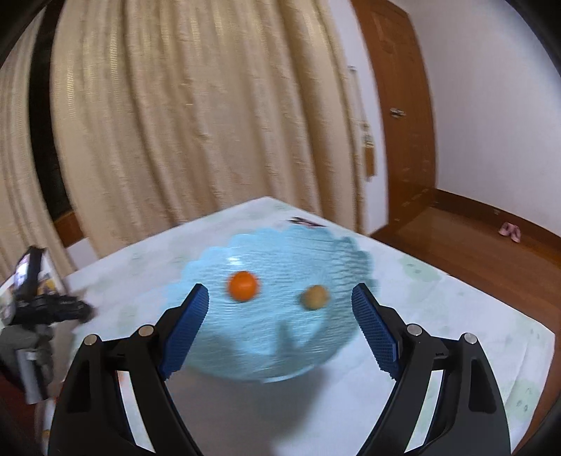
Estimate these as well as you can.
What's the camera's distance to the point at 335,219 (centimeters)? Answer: ~95.5 cm
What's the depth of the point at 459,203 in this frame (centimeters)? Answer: ~160.7 cm
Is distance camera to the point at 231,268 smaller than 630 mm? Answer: yes
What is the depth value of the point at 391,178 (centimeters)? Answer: ~134.6 cm
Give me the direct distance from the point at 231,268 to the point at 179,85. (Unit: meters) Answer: ~0.639 m
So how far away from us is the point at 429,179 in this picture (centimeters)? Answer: ~169.9 cm
